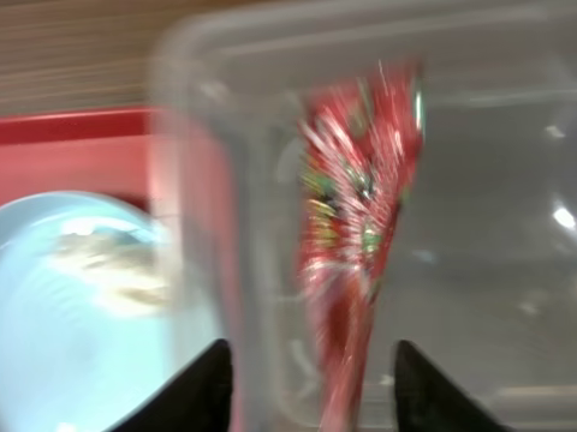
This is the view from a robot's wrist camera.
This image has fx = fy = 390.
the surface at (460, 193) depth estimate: 20.8 centimeters
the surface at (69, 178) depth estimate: 24.8 centimeters
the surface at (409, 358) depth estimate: 8.0 centimeters
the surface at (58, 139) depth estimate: 24.7 centimeters
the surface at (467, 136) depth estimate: 20.6 centimeters
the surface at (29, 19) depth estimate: 25.7 centimeters
